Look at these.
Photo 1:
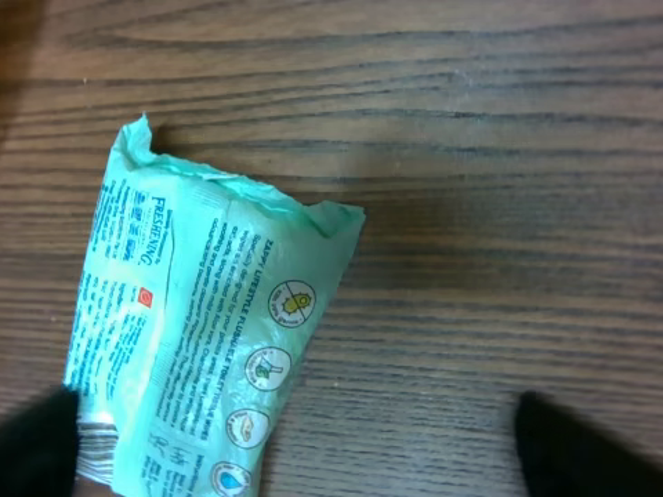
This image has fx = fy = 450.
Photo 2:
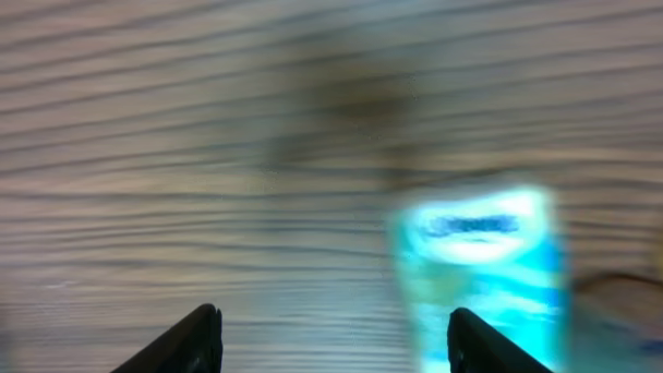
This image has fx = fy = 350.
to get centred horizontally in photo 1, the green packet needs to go right.
